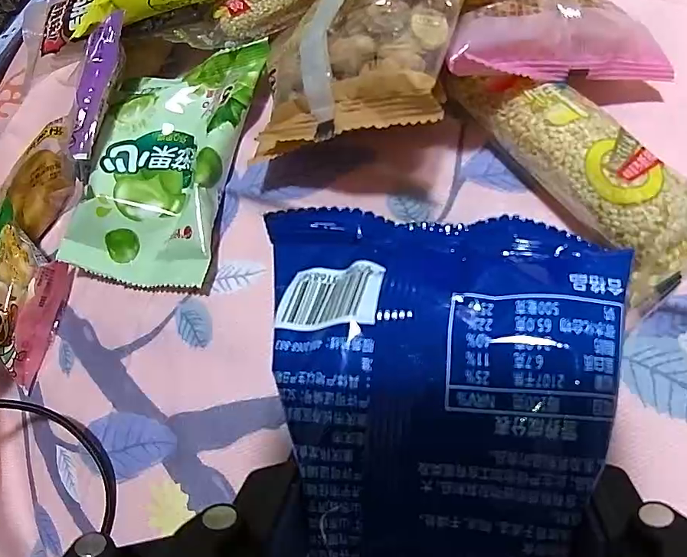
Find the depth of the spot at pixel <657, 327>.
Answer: 11.2 centimeters
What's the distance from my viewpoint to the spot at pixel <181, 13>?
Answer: 18.5 centimeters
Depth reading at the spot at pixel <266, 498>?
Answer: 8.8 centimeters
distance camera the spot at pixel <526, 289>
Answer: 8.9 centimeters
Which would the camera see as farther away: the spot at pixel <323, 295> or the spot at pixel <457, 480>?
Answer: the spot at pixel <323, 295>
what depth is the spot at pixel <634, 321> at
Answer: 11.3 centimeters
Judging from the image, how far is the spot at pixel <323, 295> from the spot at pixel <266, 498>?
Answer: 4.6 centimeters
